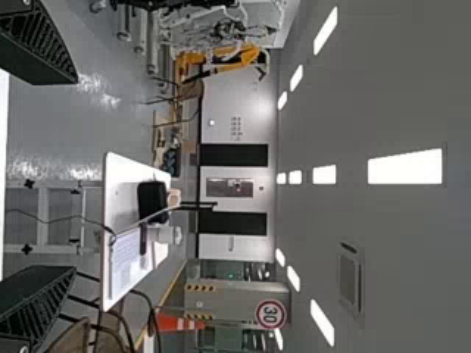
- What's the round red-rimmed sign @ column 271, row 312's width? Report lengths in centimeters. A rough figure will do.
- Just about 43 cm.
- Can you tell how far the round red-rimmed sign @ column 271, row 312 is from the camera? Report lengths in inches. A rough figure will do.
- 184 in from the camera.
